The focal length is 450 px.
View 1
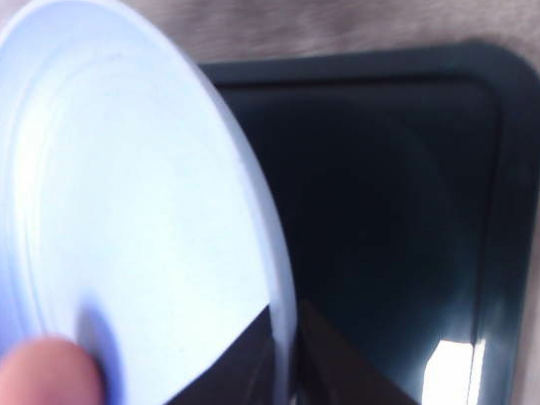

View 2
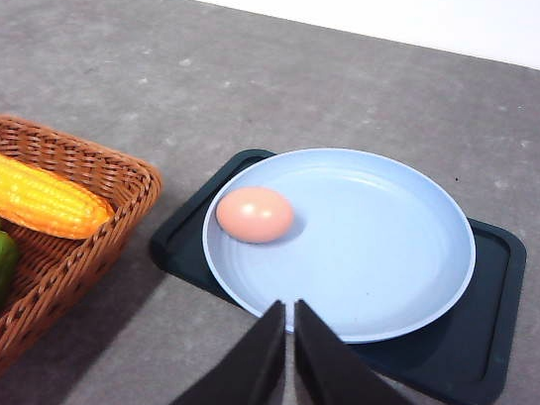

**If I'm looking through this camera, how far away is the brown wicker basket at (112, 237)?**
approximately 289 millimetres

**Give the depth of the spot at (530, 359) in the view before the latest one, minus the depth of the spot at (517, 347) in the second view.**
-160 millimetres

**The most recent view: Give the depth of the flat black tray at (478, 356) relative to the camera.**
approximately 286 millimetres

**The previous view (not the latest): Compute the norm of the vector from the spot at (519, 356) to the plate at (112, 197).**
approximately 155 millimetres

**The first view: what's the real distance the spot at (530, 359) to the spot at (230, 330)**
approximately 92 millimetres

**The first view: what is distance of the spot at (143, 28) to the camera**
approximately 114 millimetres

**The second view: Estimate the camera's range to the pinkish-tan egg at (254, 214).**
approximately 330 millimetres

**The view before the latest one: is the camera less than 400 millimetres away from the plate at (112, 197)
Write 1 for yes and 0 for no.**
1

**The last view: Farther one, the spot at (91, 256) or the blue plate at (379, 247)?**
the blue plate at (379, 247)

